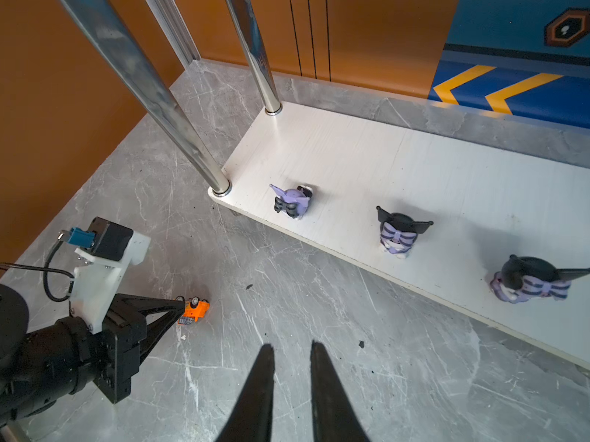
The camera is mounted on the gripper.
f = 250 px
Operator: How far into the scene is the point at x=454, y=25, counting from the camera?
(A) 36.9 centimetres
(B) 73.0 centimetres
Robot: A
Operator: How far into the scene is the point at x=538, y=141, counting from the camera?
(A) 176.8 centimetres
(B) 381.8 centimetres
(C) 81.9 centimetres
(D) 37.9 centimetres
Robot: D
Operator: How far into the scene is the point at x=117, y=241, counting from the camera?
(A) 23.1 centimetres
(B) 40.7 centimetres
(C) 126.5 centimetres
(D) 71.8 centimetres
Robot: A
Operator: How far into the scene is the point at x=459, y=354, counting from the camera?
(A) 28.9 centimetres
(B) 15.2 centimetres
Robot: A
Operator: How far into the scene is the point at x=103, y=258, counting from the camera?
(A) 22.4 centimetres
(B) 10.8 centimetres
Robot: A
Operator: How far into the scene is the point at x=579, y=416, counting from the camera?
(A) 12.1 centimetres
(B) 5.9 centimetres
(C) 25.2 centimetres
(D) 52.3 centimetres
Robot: C
